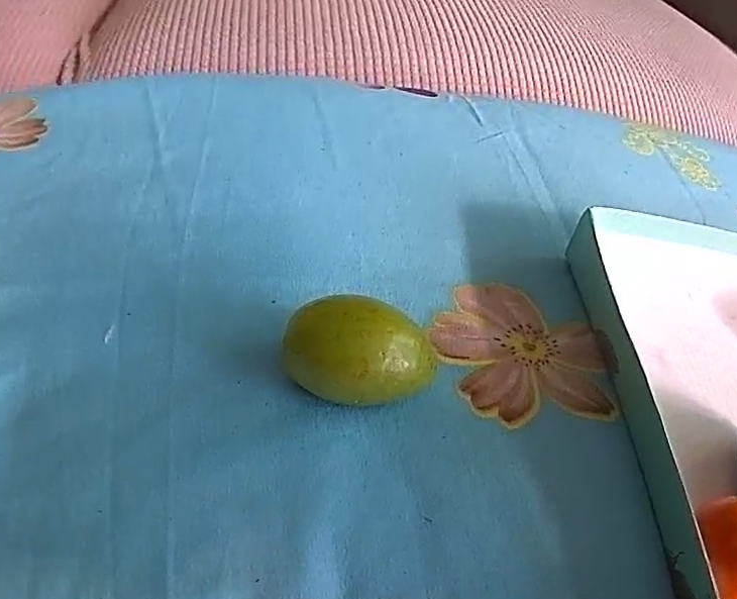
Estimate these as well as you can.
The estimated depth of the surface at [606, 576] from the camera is 18 cm.
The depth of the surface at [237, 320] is 23 cm.
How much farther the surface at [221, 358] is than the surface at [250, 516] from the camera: 4 cm.
